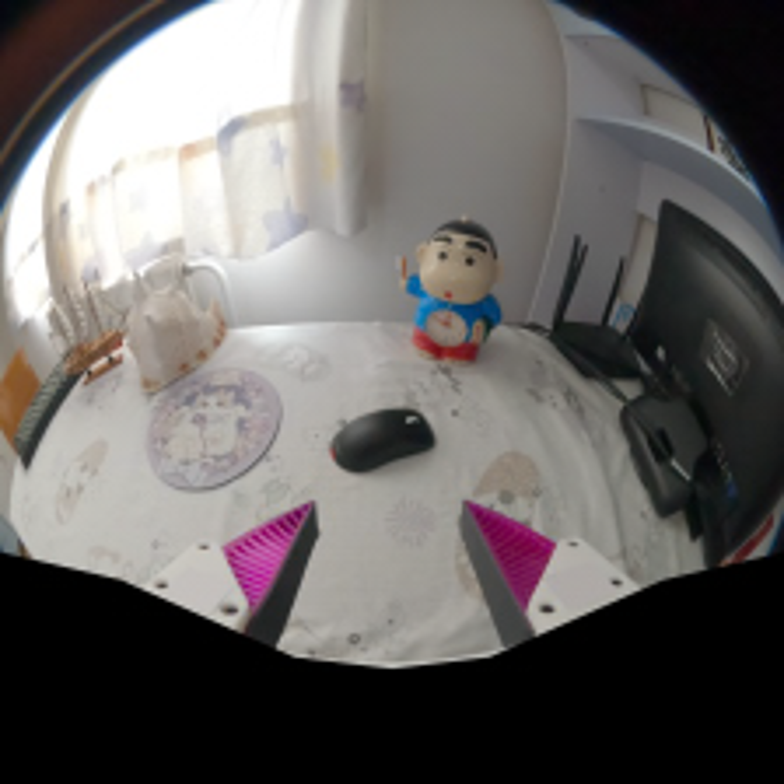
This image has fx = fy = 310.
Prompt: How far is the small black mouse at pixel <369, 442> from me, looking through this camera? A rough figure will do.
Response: 35 cm

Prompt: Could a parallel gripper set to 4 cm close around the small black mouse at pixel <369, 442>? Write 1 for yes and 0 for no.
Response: 0

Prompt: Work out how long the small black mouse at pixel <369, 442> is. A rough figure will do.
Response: 12 cm

